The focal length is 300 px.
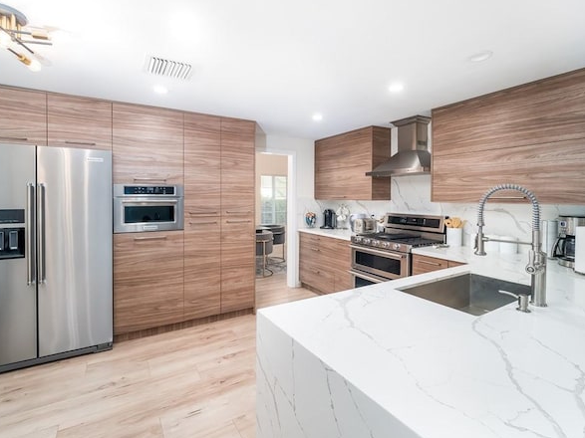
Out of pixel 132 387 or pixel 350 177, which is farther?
pixel 350 177

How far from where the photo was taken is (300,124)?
375 cm

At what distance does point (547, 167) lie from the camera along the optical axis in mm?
2273

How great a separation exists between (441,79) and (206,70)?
5.74 feet

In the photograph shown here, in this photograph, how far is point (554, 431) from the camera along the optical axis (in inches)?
24.0

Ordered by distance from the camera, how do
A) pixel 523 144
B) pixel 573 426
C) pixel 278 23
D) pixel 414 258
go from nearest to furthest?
pixel 573 426
pixel 278 23
pixel 523 144
pixel 414 258

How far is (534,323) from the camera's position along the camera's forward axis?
3.78ft

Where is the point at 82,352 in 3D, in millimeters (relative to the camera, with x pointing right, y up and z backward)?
(-1849, -1178, -2642)

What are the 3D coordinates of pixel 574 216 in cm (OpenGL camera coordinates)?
(217, 2, -237)

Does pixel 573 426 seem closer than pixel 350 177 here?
Yes

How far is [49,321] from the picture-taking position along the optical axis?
2.49 meters

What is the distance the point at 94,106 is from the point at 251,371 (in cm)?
269

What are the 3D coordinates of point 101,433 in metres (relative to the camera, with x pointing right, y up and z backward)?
(-1.12, -1.26, -1.76)

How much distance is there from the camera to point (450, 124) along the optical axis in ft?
9.55

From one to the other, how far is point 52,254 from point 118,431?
60.4 inches

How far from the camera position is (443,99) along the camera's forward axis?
2761 mm

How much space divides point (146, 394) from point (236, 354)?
775 mm

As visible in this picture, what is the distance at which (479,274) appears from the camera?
188 centimetres

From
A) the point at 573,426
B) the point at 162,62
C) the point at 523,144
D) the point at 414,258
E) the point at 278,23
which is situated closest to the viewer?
the point at 573,426

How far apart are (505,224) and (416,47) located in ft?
6.49

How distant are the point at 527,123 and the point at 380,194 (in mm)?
1737

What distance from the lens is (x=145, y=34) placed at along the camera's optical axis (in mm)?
1688

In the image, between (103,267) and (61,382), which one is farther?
(103,267)
